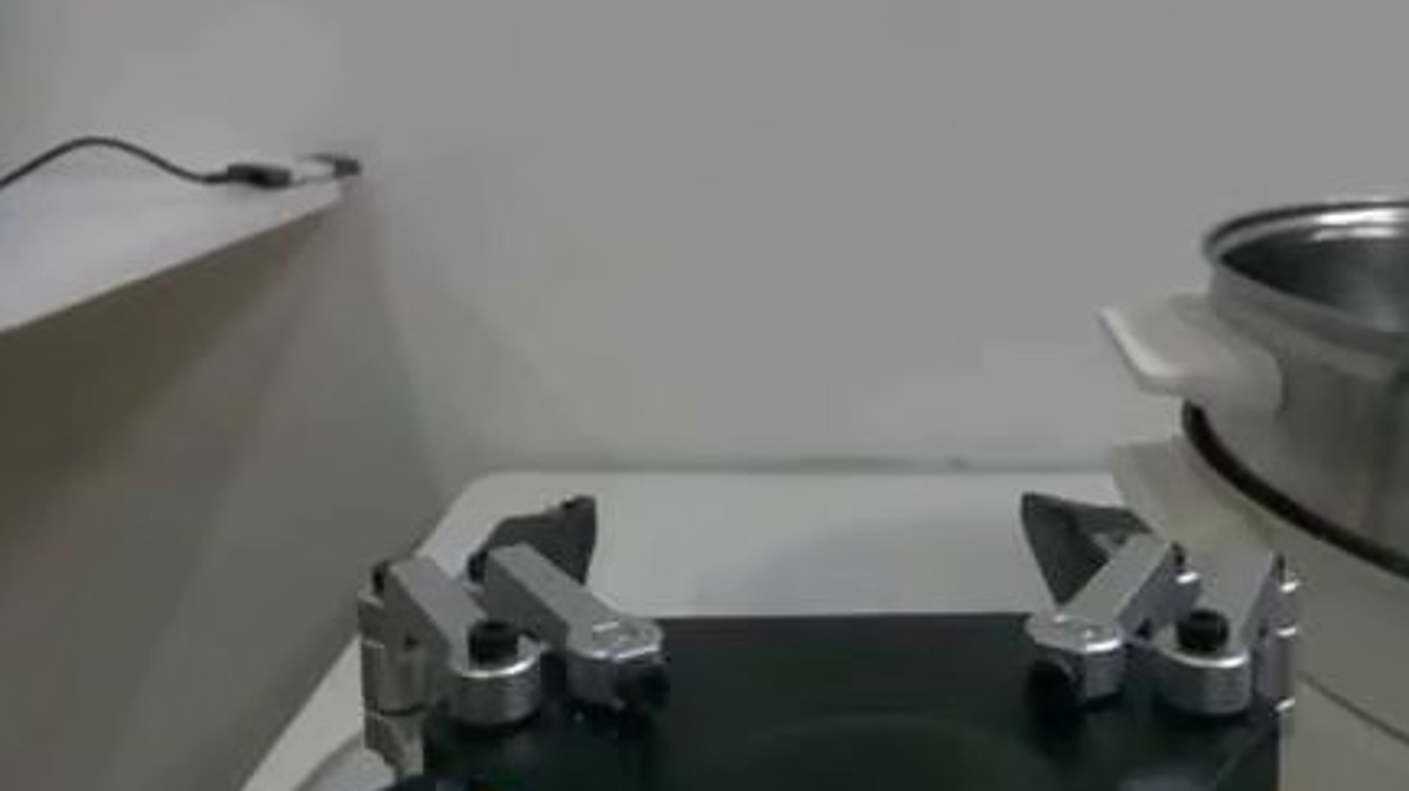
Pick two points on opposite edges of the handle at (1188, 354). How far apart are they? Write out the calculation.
Actual size ≈ 4.7 cm
Opposite edges: (1121, 354), (1267, 354)
Size in pixels = 1267 - 1121 = 146 px
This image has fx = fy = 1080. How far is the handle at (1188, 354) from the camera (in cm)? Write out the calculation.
Distance from the camera = focal length × actual size / size in pixels = 1080 × 4.7 / 146 = 34.8 cm
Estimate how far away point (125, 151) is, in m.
0.76
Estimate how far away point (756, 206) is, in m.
0.74
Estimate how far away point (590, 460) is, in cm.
79.6
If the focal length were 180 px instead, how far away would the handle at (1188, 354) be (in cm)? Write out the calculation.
Distance from the camera = focal length × actual size / size in pixels = 180 × 4.7 / 146 = 5.8 cm
